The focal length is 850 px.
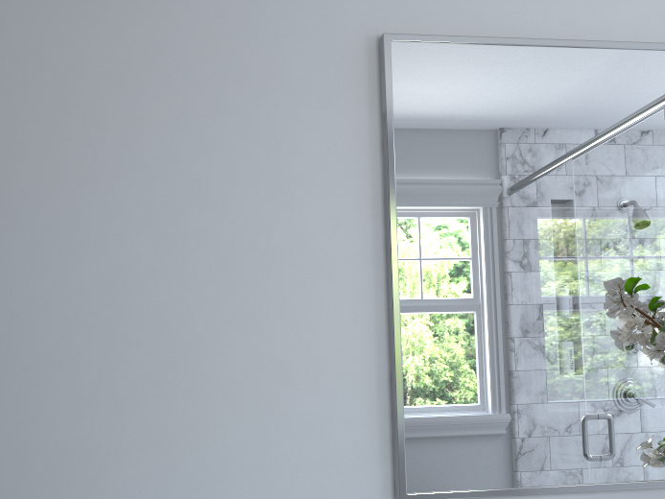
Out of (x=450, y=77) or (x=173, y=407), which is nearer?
(x=173, y=407)

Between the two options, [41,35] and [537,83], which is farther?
[537,83]

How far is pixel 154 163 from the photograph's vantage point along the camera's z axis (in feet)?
5.71

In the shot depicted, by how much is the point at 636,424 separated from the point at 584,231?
426mm

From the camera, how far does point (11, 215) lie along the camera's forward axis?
1684mm

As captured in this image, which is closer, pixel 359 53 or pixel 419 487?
pixel 419 487

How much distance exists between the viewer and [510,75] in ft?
6.11

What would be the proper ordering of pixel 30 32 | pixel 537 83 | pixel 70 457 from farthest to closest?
1. pixel 537 83
2. pixel 30 32
3. pixel 70 457

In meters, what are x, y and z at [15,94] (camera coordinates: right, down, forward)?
(-0.63, -0.31, 1.72)

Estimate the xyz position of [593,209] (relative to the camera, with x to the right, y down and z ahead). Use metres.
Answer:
(0.57, -0.09, 1.85)

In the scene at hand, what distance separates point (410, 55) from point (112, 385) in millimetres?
921

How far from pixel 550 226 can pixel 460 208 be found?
20 cm

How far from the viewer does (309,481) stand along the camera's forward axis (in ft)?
5.57

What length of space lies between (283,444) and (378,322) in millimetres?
317

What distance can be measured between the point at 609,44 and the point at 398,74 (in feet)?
1.60

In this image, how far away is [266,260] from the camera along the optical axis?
1.75 meters

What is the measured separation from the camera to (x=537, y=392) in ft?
5.81

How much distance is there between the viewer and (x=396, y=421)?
5.62 ft

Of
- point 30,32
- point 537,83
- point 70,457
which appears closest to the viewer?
point 70,457

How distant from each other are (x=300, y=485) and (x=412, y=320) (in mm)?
403

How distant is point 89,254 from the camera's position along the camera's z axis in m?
1.70

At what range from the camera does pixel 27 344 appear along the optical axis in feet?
5.42

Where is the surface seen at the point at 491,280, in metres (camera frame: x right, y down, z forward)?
(0.34, 0.07, 1.79)
